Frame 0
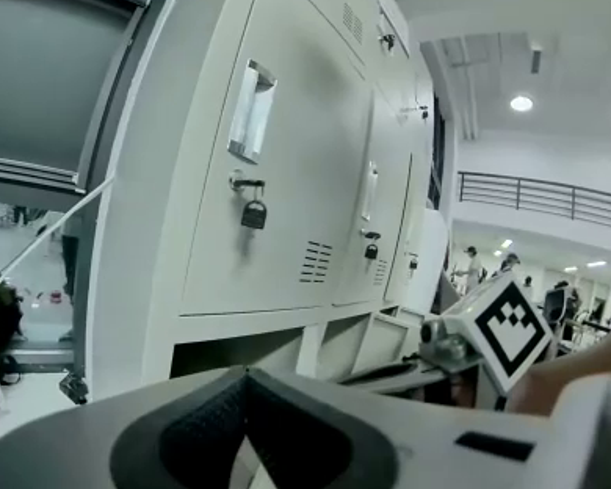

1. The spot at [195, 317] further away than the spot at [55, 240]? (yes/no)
No.
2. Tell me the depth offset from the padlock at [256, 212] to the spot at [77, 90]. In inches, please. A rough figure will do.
I'd say 11 in.
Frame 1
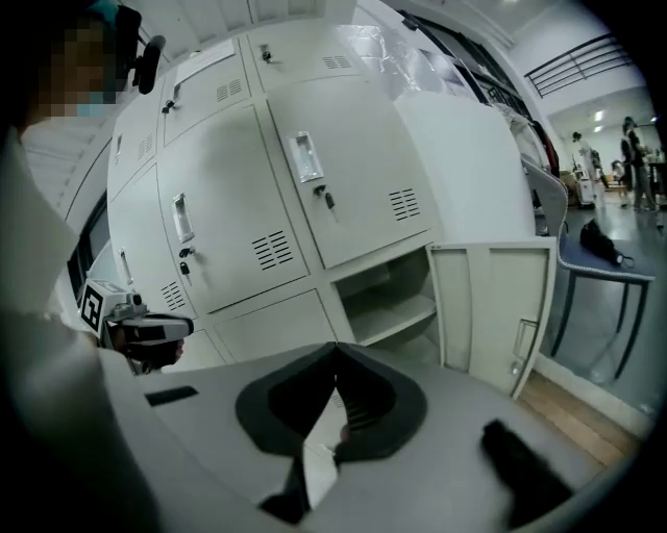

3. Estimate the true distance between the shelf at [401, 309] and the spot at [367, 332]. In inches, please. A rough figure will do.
About 6 in, straight-line.
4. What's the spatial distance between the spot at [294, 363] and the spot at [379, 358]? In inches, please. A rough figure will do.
~2 in
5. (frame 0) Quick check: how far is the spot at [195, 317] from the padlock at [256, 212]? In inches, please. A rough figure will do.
Just about 5 in.
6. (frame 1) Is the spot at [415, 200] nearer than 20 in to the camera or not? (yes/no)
Yes.
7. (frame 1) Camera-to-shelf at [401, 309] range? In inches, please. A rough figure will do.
Depth: 19 in.
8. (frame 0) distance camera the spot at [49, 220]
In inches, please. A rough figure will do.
It's roughly 21 in from the lens.
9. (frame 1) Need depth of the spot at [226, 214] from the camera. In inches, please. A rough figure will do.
It's roughly 11 in from the lens.
